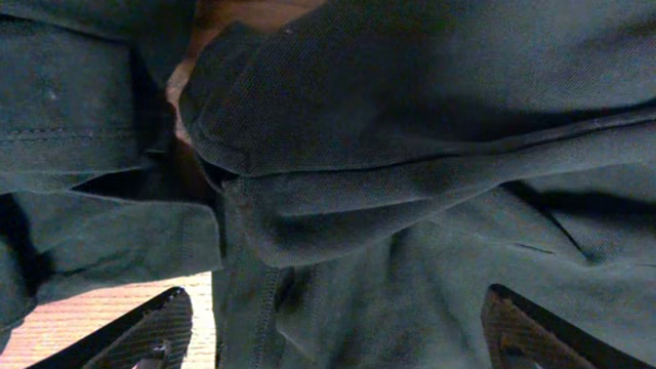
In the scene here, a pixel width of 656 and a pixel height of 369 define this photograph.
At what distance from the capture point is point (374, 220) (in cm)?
12.7

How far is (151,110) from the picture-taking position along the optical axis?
128 mm

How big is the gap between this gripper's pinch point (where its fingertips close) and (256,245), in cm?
3.8

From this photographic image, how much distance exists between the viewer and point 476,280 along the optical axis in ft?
0.54

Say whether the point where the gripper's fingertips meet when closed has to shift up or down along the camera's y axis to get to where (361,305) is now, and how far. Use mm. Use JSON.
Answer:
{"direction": "down", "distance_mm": 25}

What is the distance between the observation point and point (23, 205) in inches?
4.79

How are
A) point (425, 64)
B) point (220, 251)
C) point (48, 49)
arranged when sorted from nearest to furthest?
point (48, 49)
point (425, 64)
point (220, 251)

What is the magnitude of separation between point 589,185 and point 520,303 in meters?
0.12

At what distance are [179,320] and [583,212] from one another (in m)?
0.17

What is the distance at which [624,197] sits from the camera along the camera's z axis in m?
0.16

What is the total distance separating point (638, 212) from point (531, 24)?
0.11 metres

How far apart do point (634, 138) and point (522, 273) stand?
0.248 feet

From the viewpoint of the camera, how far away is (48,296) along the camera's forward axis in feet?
0.48

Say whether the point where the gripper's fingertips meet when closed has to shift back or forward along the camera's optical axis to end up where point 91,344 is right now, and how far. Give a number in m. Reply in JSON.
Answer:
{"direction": "back", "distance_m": 0.033}

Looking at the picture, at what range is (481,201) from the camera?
144 millimetres

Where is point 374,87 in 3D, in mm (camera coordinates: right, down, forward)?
(16, -35, 118)

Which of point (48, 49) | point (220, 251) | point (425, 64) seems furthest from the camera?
point (220, 251)

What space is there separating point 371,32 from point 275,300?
0.418ft

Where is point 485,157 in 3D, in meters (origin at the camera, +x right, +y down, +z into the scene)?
(0.056, -0.010, 0.119)

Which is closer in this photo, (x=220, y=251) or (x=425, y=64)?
(x=425, y=64)

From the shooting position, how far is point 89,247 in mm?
141

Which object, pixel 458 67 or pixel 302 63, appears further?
pixel 458 67

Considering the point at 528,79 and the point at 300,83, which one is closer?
the point at 300,83

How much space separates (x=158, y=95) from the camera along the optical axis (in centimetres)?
13.2

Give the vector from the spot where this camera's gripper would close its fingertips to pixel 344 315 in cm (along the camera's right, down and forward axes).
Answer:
(0.8, 3.0, 6.7)

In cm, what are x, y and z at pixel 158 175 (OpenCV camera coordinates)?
(-6.7, -0.4, 13.0)

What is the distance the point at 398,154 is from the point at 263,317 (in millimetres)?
107
